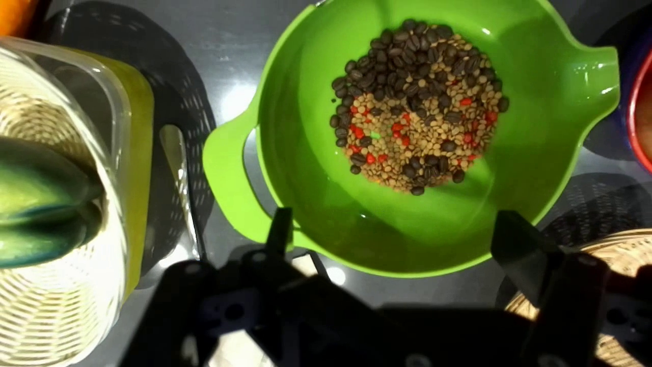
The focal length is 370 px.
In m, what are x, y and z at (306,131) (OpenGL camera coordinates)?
(-0.015, 0.040, -0.287)

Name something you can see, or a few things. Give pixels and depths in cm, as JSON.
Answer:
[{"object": "pale basket", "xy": [55, 316], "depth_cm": 29.4}, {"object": "pepper", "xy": [43, 199], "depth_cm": 21.0}, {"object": "green bowl", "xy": [305, 122], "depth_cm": 28.3}]

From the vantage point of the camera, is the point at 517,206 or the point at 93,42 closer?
the point at 517,206

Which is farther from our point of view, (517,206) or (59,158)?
(517,206)

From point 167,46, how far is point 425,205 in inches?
9.32

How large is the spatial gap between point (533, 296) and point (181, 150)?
281 mm

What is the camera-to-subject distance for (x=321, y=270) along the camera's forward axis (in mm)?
356

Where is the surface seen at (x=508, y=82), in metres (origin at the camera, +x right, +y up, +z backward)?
(0.124, 0.069, -0.255)

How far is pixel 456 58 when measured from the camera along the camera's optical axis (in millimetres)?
256

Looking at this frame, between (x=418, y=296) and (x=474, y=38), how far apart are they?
234 millimetres

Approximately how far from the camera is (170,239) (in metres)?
0.349

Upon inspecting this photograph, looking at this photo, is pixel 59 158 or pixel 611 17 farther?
pixel 611 17

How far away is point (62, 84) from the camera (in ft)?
0.723

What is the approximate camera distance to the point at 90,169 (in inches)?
9.54

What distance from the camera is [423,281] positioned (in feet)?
1.161

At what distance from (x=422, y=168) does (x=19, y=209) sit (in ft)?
0.856

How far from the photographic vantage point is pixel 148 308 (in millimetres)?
91

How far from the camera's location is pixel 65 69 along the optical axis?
227 mm
